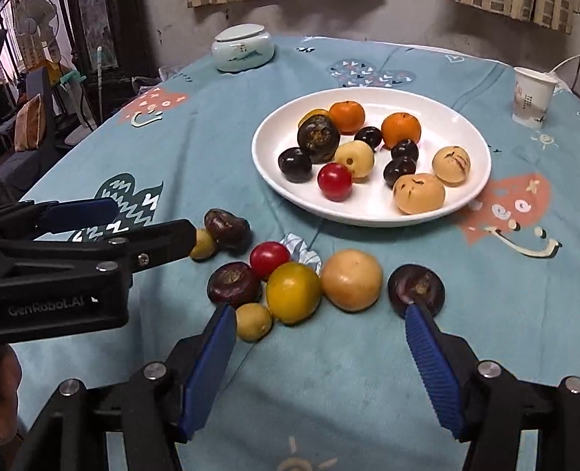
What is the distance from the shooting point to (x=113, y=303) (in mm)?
83

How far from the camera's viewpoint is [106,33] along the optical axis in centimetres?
122.7

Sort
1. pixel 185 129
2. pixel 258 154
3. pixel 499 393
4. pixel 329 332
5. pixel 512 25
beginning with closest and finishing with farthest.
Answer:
pixel 499 393 < pixel 329 332 < pixel 258 154 < pixel 185 129 < pixel 512 25

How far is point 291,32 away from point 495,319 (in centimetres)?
132.2

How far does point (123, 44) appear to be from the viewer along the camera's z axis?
4.147 ft

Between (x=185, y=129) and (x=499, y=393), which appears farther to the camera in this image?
(x=185, y=129)

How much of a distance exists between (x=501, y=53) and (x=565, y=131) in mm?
780

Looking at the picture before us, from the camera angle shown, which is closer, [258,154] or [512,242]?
[512,242]

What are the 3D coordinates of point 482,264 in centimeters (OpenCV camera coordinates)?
(15.5, 2.5, 22.2)

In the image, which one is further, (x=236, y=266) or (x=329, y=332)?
(x=236, y=266)

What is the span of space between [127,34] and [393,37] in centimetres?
131.3

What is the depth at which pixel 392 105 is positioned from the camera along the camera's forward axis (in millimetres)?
383

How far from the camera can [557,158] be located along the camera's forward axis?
0.950ft

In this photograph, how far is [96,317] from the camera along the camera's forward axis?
0.080 metres

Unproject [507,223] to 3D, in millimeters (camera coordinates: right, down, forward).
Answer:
(208, -11, 252)

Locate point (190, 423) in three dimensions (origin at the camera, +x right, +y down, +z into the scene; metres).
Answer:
(-0.026, 0.046, 0.066)

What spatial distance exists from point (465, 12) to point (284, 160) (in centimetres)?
104.7

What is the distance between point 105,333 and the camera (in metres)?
0.233

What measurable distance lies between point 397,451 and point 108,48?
1.940 m

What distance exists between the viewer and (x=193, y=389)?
0.074m

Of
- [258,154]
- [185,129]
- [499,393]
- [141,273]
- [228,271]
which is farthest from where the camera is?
[185,129]

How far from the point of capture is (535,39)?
2.277ft

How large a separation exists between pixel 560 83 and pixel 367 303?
69.2cm
